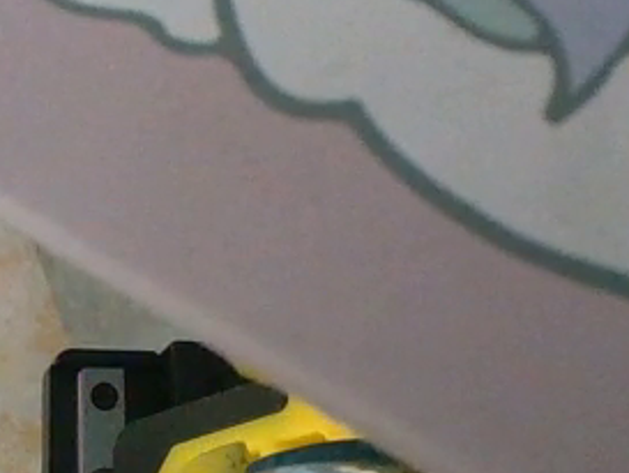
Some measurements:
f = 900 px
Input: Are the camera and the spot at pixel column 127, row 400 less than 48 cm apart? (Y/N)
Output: Y
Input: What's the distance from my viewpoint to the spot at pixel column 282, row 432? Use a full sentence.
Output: Seen from the camera, the spot at pixel column 282, row 432 lies at a depth of 14.3 cm.
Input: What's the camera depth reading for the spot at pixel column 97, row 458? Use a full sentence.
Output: From the viewpoint of this photo, the spot at pixel column 97, row 458 is 19.1 cm away.
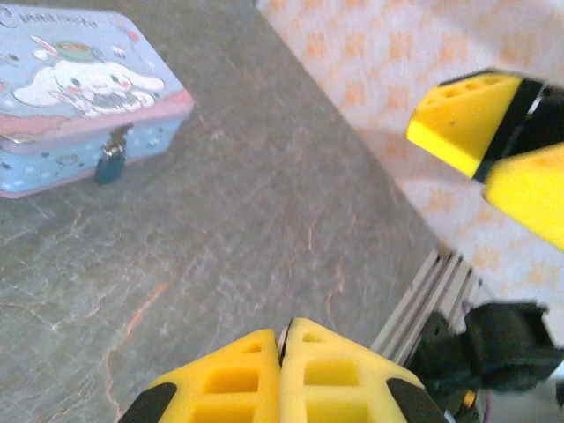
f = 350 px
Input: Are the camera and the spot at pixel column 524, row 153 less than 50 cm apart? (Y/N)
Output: Y
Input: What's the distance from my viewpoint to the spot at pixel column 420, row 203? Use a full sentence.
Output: Seen from the camera, the spot at pixel column 420, row 203 lies at a depth of 72.1 cm.
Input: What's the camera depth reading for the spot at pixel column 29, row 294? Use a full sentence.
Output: From the viewpoint of this photo, the spot at pixel column 29, row 294 is 24.7 cm away.
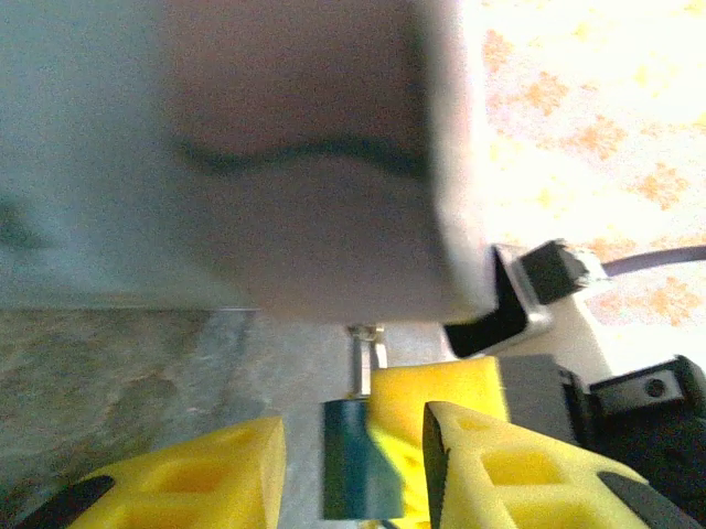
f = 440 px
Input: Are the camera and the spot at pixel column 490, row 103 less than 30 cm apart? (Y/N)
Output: N
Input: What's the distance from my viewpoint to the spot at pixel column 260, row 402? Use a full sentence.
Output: Seen from the camera, the spot at pixel column 260, row 402 lies at a depth of 14.2 cm.
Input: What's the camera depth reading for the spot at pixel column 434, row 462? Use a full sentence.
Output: From the viewpoint of this photo, the spot at pixel column 434, row 462 is 8.0 cm away.
